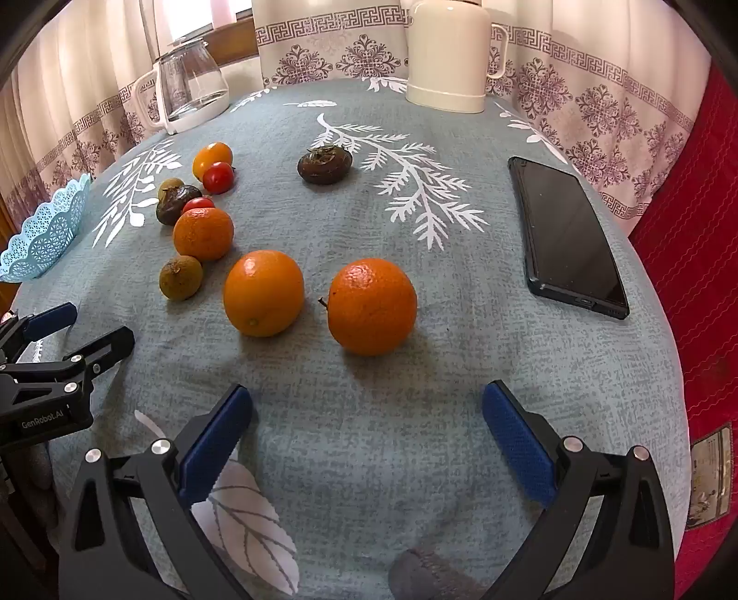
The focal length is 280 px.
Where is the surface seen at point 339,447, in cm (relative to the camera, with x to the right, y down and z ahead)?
(-1.0, 5.3, 9.5)

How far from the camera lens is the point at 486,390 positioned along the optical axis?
10.1 centimetres

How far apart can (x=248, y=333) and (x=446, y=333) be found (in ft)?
0.285

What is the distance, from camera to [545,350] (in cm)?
11.5

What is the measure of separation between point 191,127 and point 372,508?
63.1 cm

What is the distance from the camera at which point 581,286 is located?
0.129m

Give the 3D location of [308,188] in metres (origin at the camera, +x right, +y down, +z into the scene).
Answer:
(-0.044, -0.088, 0.201)

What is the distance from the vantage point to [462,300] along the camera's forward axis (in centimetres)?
13.4

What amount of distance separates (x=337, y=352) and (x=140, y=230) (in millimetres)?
231

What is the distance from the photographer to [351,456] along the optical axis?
3.66 inches

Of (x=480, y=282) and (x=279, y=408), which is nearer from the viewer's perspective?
(x=279, y=408)

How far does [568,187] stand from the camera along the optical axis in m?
0.189

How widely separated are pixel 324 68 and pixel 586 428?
29.12 inches

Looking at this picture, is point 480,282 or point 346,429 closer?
point 346,429

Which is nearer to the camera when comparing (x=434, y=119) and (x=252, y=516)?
(x=252, y=516)

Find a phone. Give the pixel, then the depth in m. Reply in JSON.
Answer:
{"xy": [568, 235], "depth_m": 0.153}

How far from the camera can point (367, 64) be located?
46.2 centimetres

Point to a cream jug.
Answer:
(447, 56)

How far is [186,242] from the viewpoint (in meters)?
0.139
